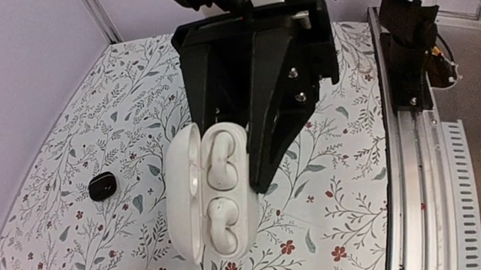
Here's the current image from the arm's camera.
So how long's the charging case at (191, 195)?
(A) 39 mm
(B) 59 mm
B
